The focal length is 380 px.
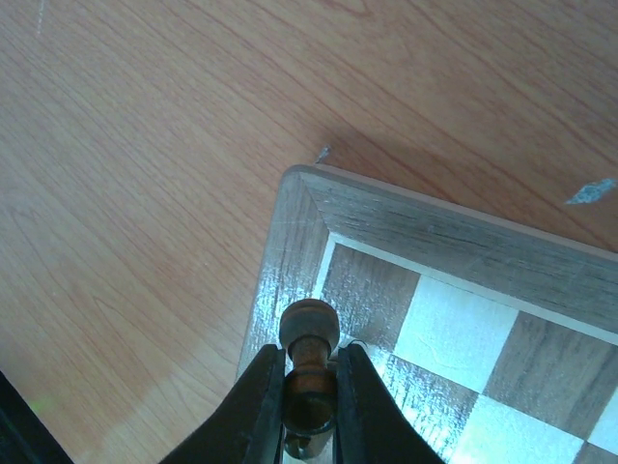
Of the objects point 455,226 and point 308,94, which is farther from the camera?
point 308,94

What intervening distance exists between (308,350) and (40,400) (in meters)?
0.265

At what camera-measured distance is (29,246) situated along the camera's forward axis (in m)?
0.236

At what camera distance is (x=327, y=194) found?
0.128 meters

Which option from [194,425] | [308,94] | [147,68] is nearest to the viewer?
[308,94]

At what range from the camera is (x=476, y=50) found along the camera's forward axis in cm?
12.6

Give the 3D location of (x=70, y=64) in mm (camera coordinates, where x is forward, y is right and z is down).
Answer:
(197, -126, -88)

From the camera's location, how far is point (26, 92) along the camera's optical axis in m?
0.214

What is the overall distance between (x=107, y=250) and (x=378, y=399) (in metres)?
0.192

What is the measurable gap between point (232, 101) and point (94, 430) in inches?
8.90

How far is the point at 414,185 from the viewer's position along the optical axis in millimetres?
141

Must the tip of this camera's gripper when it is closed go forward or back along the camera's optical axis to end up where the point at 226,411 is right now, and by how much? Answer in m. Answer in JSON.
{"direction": "back", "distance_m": 0.034}

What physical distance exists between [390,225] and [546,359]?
0.060 m

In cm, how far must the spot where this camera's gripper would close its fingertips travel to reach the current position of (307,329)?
0.9

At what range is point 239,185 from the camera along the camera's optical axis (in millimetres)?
170

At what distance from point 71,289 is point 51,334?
42 mm

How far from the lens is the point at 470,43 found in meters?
0.126

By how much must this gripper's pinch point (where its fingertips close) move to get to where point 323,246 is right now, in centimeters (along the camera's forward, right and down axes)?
(3.7, 0.4, -2.8)

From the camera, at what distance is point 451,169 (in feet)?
0.444

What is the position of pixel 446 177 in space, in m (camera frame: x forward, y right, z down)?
(0.136, 0.050, -0.019)

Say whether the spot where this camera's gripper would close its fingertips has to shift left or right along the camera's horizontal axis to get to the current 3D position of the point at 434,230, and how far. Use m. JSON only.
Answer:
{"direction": "right", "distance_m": 0.037}

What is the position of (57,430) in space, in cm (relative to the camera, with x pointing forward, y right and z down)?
(25.7, -17.3, 13.7)

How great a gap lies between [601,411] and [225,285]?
0.482ft

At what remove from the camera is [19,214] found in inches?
9.23

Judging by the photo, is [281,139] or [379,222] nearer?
[379,222]

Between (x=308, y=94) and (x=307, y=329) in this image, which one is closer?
(x=307, y=329)

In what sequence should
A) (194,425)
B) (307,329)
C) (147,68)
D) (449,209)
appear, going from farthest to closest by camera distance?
(194,425)
(147,68)
(449,209)
(307,329)
